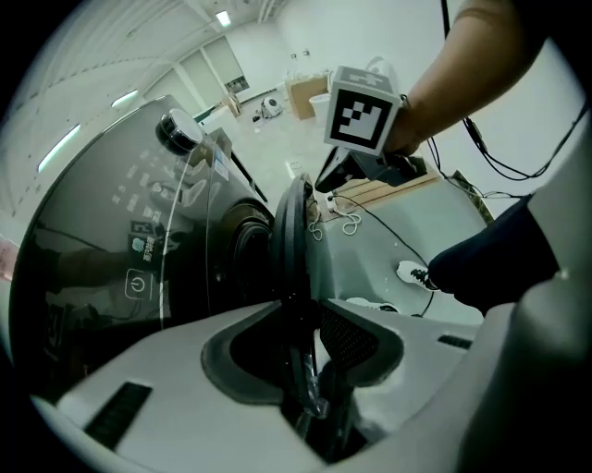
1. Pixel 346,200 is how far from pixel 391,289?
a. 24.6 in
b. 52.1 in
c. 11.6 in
a
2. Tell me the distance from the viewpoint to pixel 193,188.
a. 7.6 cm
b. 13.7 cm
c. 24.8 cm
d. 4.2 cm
b
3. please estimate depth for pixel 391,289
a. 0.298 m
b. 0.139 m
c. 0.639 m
c
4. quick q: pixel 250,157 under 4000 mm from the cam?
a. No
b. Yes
b
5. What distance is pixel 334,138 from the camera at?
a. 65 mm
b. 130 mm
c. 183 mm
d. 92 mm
b
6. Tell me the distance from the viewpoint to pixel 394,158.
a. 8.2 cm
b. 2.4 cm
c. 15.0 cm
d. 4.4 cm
c
